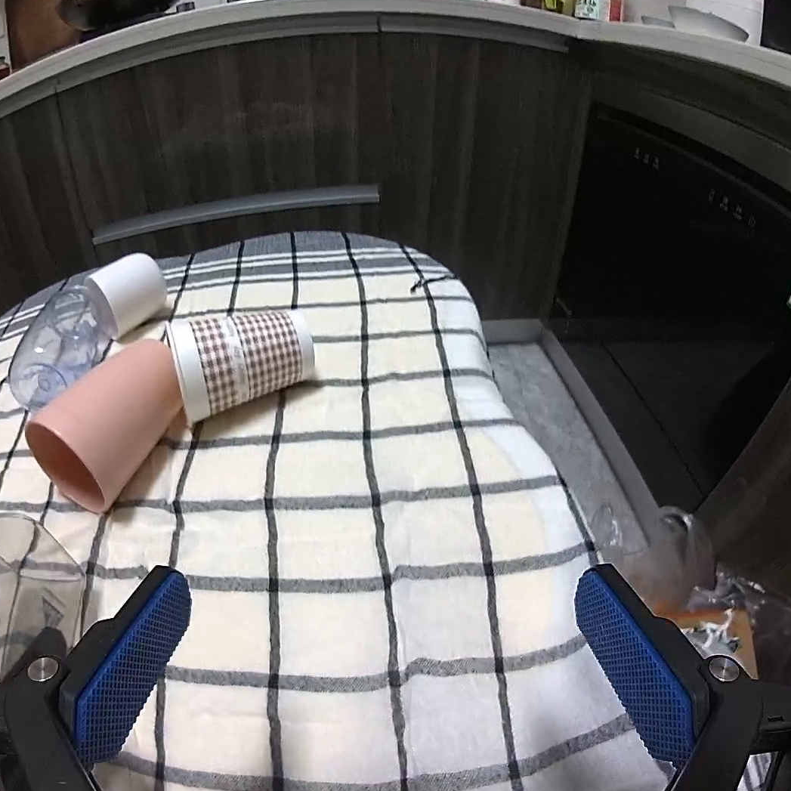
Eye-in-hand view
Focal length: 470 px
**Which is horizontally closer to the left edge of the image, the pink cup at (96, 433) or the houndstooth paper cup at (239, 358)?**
the pink cup

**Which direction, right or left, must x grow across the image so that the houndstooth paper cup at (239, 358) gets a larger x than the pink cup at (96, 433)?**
right

